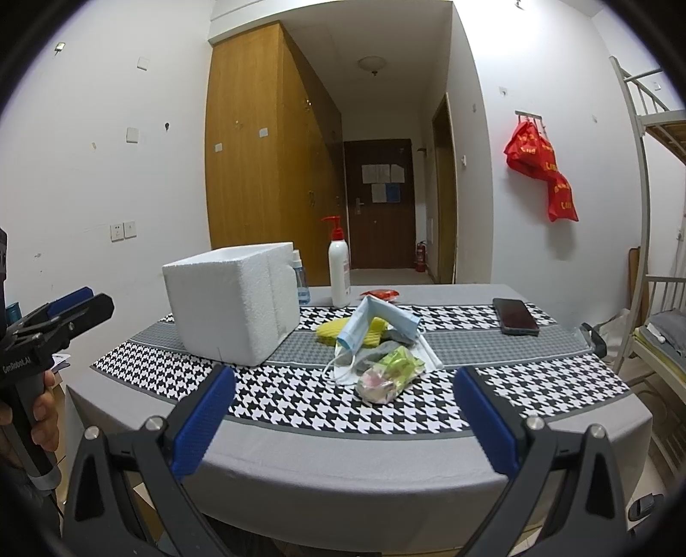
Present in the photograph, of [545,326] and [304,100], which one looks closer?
[545,326]

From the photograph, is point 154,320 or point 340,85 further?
point 340,85

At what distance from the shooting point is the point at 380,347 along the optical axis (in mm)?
385

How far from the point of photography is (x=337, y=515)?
0.578 feet

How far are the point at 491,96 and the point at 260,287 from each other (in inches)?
64.36

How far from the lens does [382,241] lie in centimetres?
404.4

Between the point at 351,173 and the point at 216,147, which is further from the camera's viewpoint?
the point at 351,173

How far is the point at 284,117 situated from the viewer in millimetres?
1488

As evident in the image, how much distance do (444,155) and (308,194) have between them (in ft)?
5.265

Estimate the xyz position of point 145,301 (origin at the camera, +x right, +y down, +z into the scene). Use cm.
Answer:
(-107.7, 5.4, 112.5)

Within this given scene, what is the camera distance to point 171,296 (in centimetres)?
36.9

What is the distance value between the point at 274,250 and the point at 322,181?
7.845 ft

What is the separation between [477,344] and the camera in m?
0.385

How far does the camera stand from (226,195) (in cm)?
158.9

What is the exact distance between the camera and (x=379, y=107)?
328.8 cm

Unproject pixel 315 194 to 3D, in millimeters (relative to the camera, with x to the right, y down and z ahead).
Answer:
(-266, -905, 2325)

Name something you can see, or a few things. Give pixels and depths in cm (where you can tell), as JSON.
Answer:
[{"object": "black phone", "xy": [514, 317], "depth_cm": 43.3}, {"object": "red packet", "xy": [380, 294]}, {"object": "grey cloth", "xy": [380, 351]}, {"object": "blue face mask", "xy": [397, 321], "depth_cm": 38.5}, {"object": "white foam box", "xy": [233, 302], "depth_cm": 34.2}, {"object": "yellow foam net", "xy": [332, 330]}]

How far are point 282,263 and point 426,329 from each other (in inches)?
11.01
